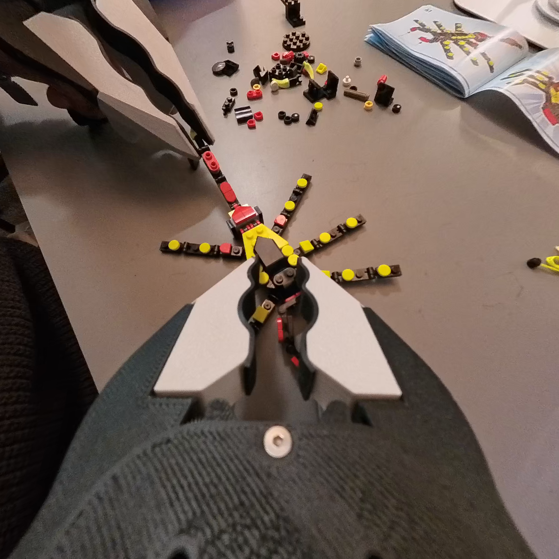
Find the distance between the surface at (88, 321) and the camera. In inches, please. A rough figure will do. -> Around 7 in.
Does the camera see the surface at (200, 34) from a shorter distance than the surface at (416, 248)? -> nope
i need the depth for the surface at (420, 40)
In inches, please. A rough figure will do. -> Its depth is about 10 in.
